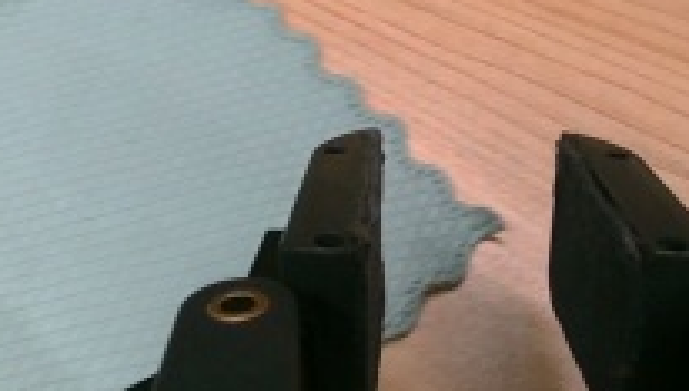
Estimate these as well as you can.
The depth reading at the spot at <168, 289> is 133 mm.
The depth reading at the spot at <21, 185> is 148 mm.
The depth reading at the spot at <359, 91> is 147 mm.
